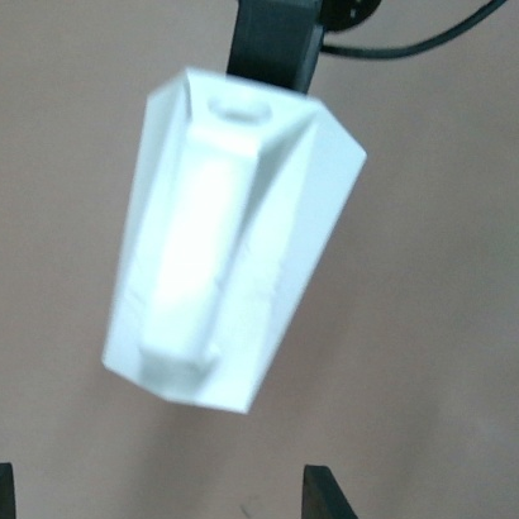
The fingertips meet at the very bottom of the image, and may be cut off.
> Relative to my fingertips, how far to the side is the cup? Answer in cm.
2.4 cm right.
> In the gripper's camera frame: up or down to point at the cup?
Up.
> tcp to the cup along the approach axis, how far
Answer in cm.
4.2 cm.
